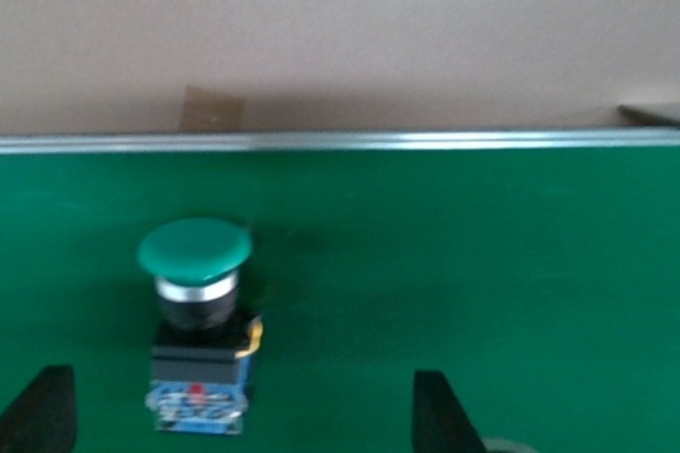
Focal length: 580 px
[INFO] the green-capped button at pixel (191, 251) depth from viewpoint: 7.9 inches
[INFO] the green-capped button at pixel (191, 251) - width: 1.5 inches
